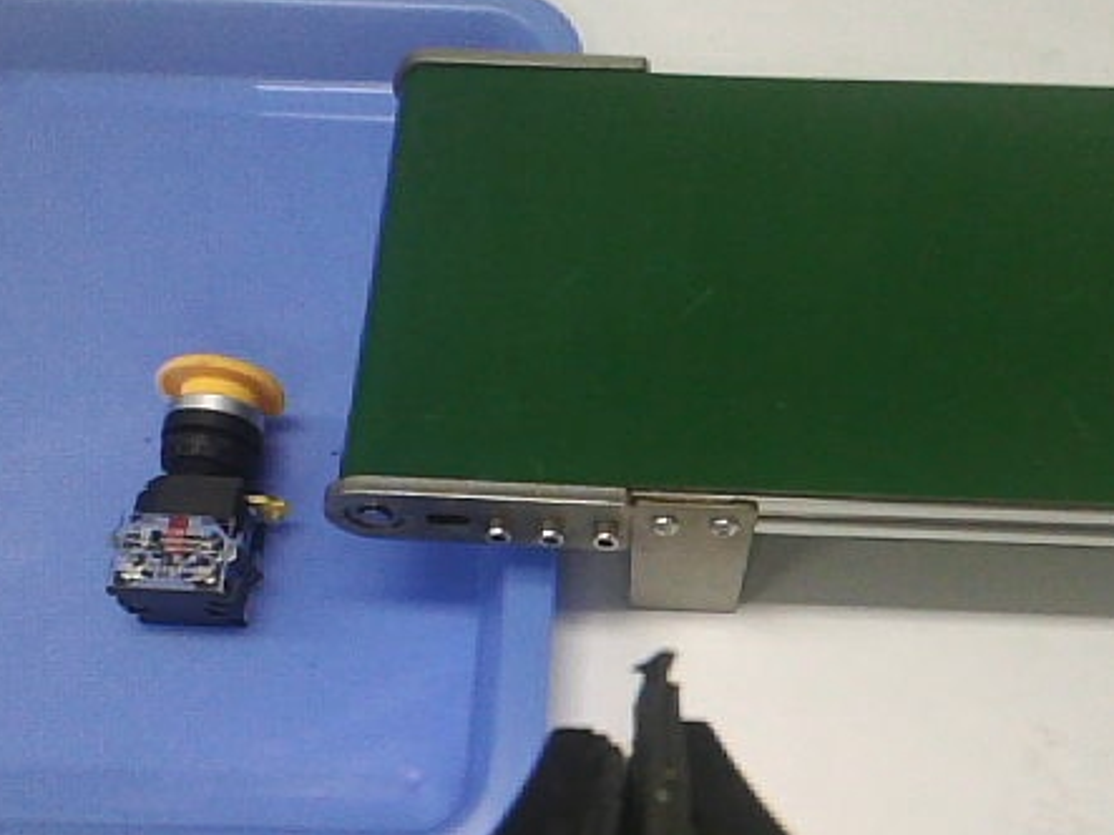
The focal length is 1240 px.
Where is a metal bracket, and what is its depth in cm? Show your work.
Pixel: (690, 539)
Endpoints: (632, 549), (748, 555)
Size in pixels = √((748 − 632)² + (555 − 549)²) = 116 px
Physical size ≈ 3.2 cm
Distance from the camera = focal length × physical size / size in pixels = 1240 × 3.2 / 116 = 34.2 cm
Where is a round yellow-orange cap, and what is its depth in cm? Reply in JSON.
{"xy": [242, 381], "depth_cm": 37.4}
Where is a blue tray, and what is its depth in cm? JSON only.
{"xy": [91, 179], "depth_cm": 44.2}
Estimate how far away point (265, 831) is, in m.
0.342
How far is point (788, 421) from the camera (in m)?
0.327
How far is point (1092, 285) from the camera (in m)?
0.346
